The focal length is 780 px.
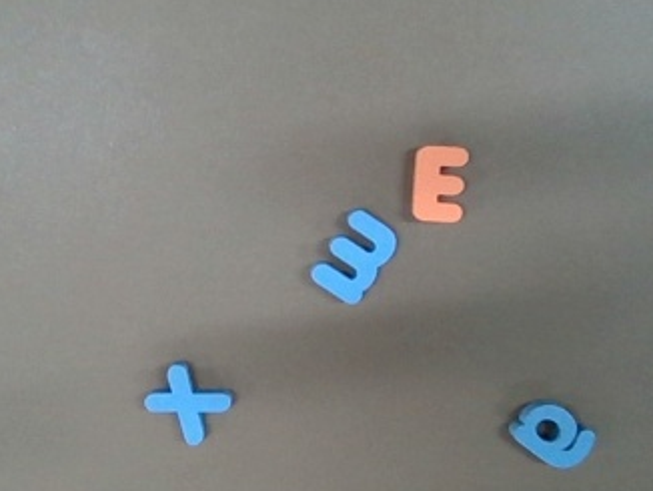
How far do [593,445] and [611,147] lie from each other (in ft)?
0.440

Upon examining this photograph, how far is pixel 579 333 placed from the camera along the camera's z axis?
35.6 centimetres

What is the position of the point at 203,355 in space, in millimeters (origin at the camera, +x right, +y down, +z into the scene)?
(-56, 49, 344)

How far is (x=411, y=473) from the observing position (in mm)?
360

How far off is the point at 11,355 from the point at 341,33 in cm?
20.3

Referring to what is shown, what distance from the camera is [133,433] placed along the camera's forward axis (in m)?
0.346

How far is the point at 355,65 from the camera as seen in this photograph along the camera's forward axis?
1.085 feet

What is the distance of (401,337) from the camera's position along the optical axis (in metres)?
0.350

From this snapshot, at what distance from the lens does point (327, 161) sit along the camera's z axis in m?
0.336

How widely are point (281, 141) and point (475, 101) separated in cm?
8.4

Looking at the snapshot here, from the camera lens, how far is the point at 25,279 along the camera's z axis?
332 millimetres

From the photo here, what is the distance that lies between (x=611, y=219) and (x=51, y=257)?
24.5cm

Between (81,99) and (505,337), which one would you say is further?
(505,337)

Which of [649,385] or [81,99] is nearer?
[81,99]

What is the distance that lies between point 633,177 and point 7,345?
0.933ft

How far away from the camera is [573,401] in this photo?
361 millimetres

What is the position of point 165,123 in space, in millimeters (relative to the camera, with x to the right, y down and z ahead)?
(-69, -52, 328)

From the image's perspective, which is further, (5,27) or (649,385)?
(649,385)

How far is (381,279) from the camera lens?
1.132 ft

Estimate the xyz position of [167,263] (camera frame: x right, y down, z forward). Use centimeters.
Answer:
(-7.0, 0.8, 33.6)

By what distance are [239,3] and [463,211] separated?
13.0 cm
